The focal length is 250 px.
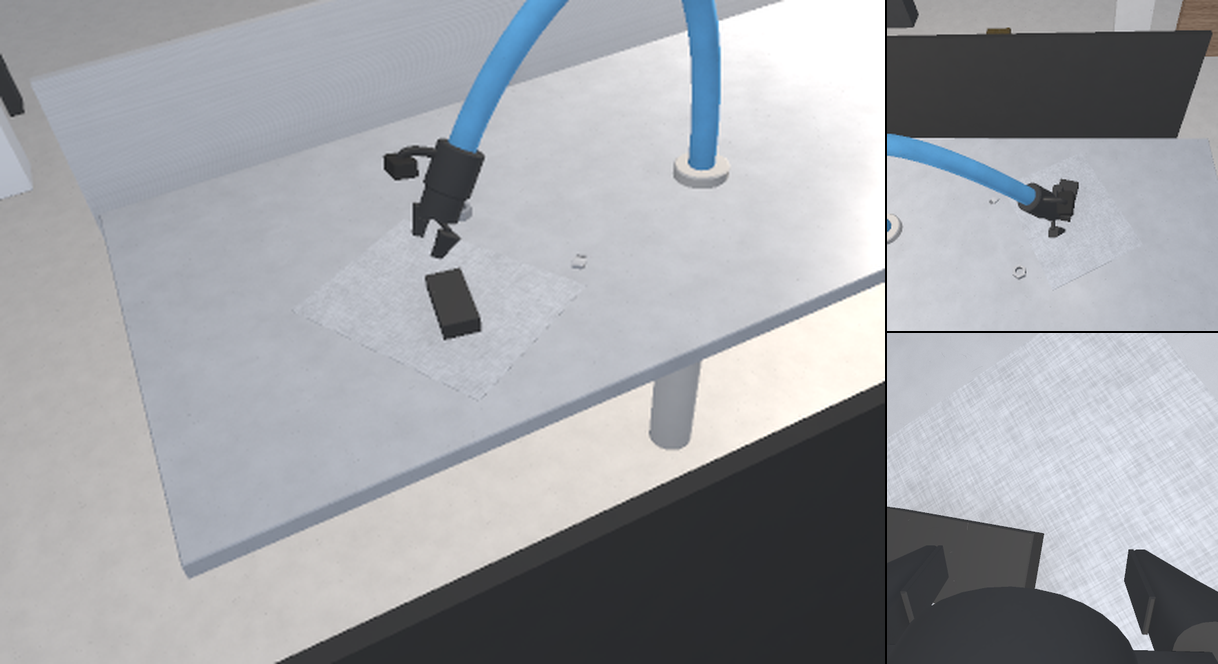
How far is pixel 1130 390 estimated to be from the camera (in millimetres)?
180

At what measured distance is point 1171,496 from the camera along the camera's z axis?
0.164 metres

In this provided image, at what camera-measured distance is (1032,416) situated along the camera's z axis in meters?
0.194

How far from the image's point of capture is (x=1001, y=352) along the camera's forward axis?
8.22 inches

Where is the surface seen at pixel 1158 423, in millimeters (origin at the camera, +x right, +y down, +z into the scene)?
(75, -52, 172)

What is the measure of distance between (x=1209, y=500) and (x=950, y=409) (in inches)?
8.20

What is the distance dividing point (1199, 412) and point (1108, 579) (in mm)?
129

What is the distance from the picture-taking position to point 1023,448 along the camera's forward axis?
19.1cm

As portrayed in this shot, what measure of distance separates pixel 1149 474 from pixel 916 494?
182 mm

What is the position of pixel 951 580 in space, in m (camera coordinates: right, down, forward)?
(-0.064, 0.052, 0.159)

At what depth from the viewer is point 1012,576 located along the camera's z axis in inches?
5.93

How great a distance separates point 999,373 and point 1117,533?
15.9 centimetres

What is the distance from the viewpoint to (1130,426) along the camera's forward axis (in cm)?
17.6

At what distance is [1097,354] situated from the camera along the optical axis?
0.623 feet

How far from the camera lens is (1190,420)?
0.552 ft

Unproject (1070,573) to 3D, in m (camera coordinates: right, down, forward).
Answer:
(0.013, 0.051, 0.170)
